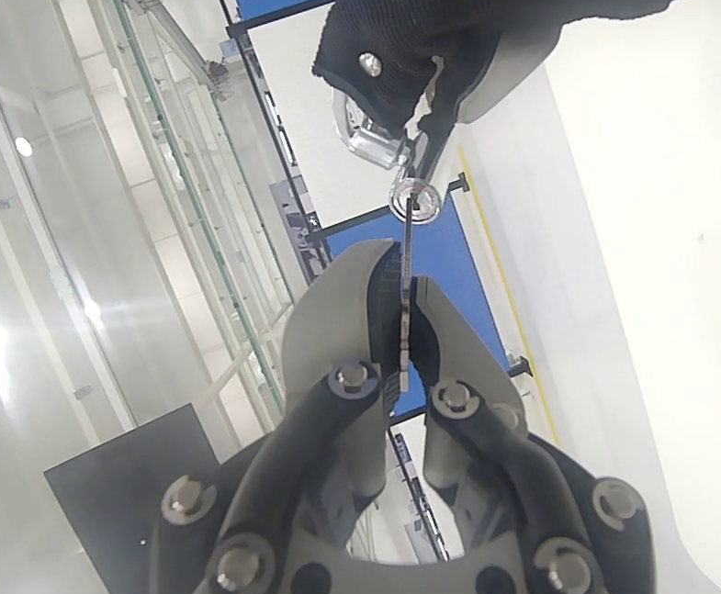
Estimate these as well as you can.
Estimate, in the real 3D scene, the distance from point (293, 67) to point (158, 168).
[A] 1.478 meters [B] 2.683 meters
[B] 2.683 meters
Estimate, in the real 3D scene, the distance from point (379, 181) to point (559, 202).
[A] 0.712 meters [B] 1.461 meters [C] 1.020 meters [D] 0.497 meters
[B] 1.461 meters
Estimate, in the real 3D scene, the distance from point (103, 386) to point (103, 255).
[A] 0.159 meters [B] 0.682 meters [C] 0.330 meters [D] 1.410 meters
[D] 1.410 meters
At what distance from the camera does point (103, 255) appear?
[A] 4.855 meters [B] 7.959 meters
[A] 4.855 meters
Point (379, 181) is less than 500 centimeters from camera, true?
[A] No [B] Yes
[B] Yes
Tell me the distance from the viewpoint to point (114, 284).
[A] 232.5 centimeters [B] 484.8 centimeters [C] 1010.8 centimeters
[B] 484.8 centimeters
